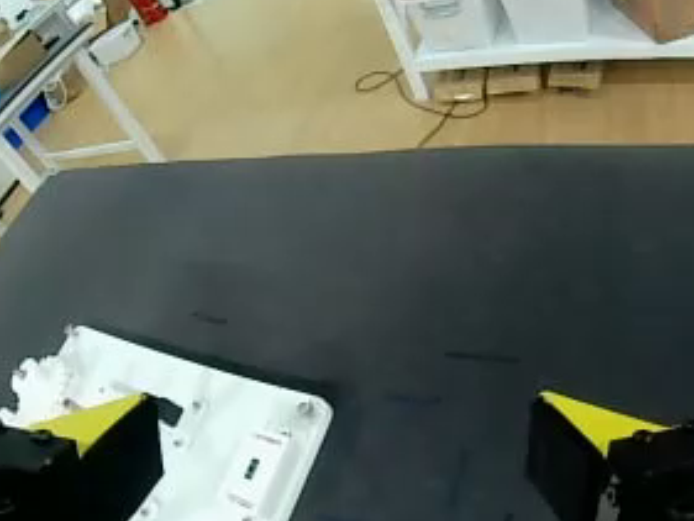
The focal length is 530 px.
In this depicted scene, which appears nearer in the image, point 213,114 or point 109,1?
point 213,114

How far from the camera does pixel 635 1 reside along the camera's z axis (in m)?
1.15

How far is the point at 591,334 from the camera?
0.879 feet

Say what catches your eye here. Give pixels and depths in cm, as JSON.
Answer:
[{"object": "board", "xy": [225, 497], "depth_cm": 27.1}]

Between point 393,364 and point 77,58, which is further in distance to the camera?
point 77,58

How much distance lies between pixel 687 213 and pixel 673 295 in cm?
6.3

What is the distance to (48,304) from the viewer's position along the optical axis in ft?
1.73

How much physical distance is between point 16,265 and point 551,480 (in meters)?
0.74

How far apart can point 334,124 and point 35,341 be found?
1381mm

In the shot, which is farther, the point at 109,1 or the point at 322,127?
the point at 109,1

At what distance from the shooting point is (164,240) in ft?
1.65

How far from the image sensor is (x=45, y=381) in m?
0.39

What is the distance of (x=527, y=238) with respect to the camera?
0.33 m

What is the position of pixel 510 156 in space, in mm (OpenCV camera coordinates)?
(123, -78, 378)

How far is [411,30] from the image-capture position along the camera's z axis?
5.118ft

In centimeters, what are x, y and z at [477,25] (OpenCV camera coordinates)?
(37.7, -67.7, 137.4)

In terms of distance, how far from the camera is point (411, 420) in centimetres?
28.5

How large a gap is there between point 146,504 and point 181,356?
0.407ft
